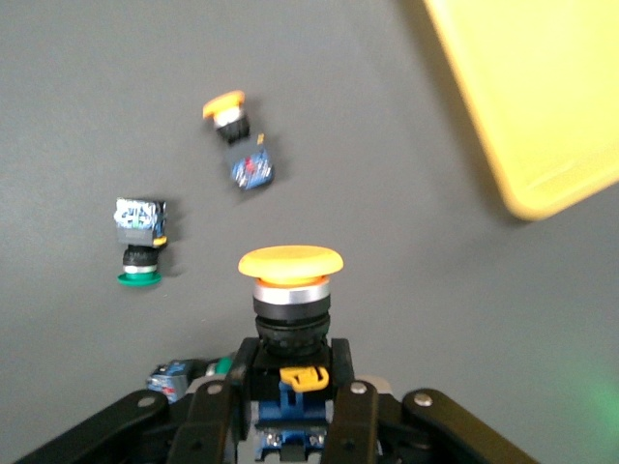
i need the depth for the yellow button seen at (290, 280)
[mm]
around 134 mm
